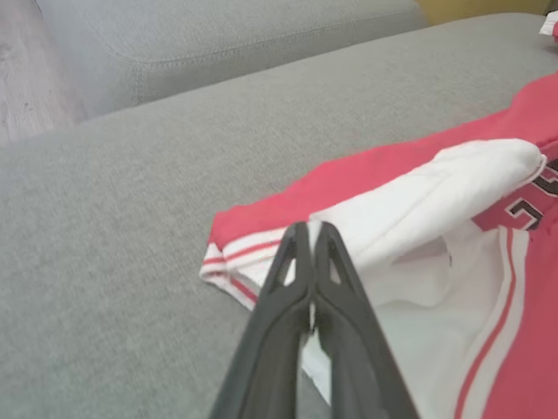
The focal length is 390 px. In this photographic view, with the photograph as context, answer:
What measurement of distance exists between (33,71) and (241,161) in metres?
1.15

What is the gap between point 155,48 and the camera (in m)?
0.49

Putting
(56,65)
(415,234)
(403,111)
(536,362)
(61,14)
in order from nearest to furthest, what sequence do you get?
(415,234), (536,362), (403,111), (61,14), (56,65)

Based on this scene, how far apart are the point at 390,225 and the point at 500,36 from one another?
0.45 m

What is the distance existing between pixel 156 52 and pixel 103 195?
30.5cm

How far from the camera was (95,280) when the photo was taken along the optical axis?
0.20 meters

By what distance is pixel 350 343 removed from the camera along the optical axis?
0.07 meters

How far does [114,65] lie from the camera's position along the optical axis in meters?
0.50

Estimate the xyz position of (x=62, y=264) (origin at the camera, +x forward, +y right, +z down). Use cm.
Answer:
(21.2, -11.3, 2.9)

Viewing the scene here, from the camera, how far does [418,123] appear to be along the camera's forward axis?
0.30 m

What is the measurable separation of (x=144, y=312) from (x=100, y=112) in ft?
1.44

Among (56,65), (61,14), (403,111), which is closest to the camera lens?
(403,111)

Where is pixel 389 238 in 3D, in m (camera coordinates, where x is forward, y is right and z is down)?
(0.131, 0.038, 0.010)

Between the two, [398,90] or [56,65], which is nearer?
[398,90]

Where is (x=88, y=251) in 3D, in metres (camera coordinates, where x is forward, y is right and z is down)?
(0.217, -0.103, 0.023)

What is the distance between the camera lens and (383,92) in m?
0.33

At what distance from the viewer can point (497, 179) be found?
14.6 cm

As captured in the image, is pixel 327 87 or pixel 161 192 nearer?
pixel 161 192

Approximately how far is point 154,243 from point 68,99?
38.58 inches

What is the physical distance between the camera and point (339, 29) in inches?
22.48

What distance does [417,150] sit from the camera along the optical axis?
0.800 ft

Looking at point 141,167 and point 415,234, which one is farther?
point 141,167

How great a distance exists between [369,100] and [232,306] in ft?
0.71
